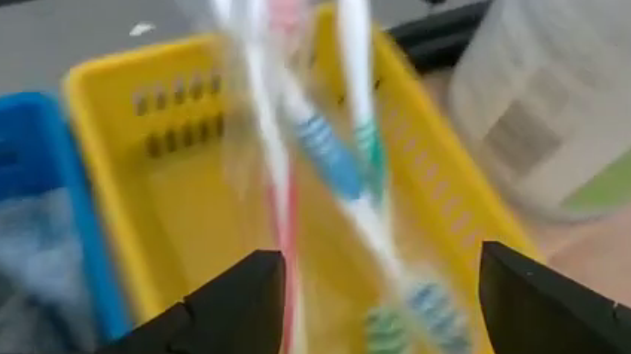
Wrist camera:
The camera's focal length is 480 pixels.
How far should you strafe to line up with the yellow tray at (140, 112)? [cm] 8.3 centimetres to the left
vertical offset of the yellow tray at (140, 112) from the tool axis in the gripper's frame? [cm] 1.6 centimetres up
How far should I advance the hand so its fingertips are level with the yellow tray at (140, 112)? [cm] 7.9 centimetres
